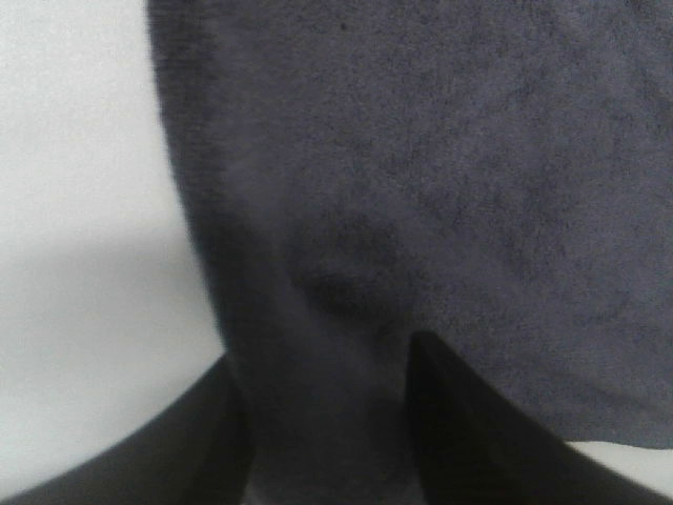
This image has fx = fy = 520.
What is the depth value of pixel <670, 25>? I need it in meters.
0.169 m.

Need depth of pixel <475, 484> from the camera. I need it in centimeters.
7.5 cm.

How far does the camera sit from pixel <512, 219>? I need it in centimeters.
16.3 cm.

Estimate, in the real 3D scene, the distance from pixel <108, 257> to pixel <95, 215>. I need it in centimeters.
1.0 cm.

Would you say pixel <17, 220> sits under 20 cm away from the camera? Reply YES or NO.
YES.

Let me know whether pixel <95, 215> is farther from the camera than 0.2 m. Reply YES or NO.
NO.

